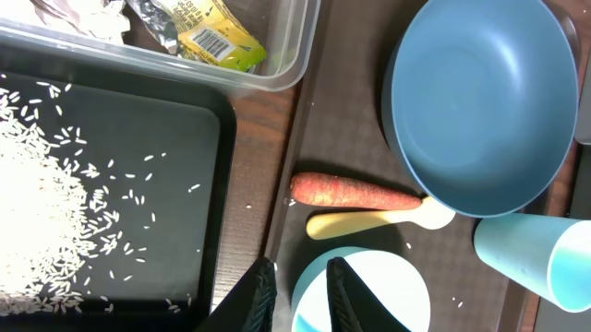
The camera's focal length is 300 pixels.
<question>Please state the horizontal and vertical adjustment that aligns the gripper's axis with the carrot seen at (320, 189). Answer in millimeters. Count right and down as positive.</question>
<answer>[19, 50]</answer>
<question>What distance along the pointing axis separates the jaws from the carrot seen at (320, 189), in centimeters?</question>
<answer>13.7</answer>
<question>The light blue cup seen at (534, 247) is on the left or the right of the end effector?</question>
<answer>right</answer>
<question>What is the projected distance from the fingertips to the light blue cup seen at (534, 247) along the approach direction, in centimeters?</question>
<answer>12.2</answer>
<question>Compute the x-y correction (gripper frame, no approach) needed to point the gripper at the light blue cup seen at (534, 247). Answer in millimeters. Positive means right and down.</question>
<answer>[197, 97]</answer>
